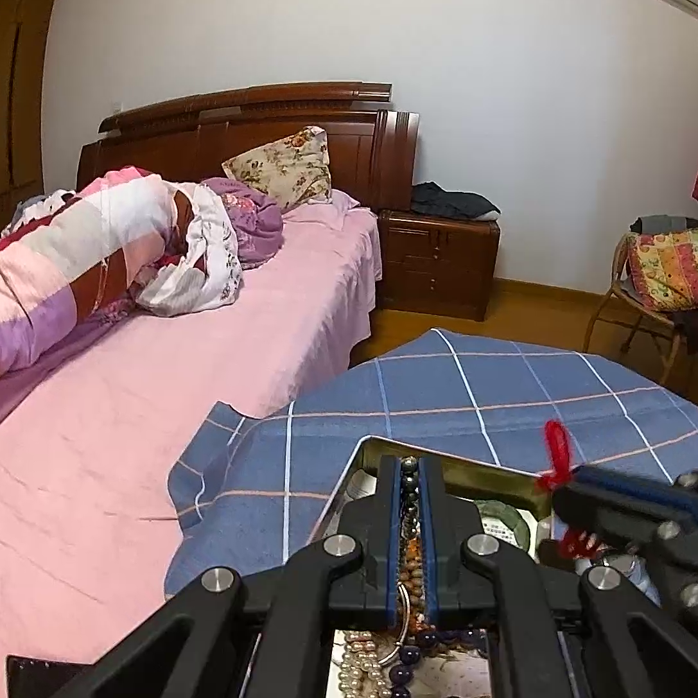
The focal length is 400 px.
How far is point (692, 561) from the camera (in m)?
0.079
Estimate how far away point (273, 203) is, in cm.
114.6
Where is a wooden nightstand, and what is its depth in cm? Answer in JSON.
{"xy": [438, 262], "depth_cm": 171.2}
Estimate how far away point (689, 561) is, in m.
0.079
